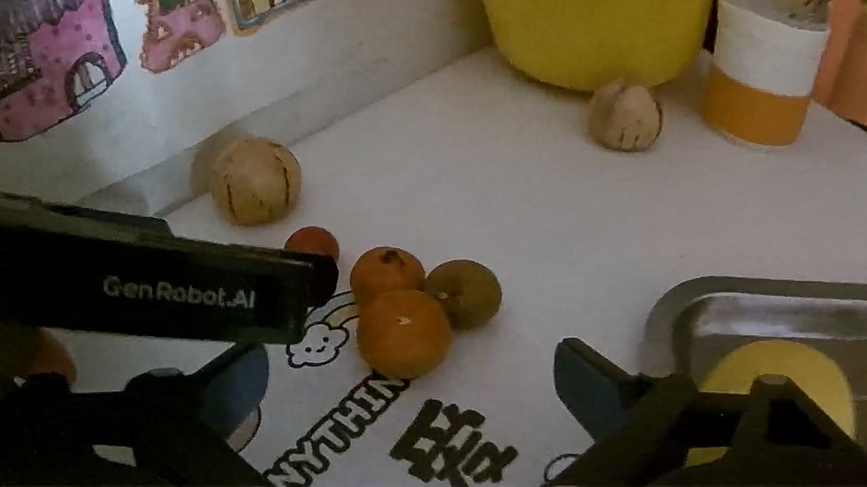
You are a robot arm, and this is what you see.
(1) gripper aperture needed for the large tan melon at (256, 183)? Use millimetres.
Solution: The breadth of the large tan melon at (256, 183) is about 47 millimetres.
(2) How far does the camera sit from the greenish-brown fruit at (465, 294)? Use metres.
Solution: From the viewpoint of this photo, the greenish-brown fruit at (465, 294) is 0.193 metres away.
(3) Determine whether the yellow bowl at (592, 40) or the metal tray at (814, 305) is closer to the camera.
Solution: Comparing the yellow bowl at (592, 40) with the metal tray at (814, 305), the nearer to the camera is the metal tray.
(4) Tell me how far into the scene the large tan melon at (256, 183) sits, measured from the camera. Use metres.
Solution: The large tan melon at (256, 183) has a depth from the camera of 0.248 metres.
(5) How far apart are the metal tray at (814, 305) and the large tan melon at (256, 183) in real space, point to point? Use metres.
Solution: In the real scene, the metal tray at (814, 305) and the large tan melon at (256, 183) are separated by 0.261 metres, point to point.
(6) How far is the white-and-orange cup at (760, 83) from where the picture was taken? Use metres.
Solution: The distance from the camera to the white-and-orange cup at (760, 83) is 0.281 metres.
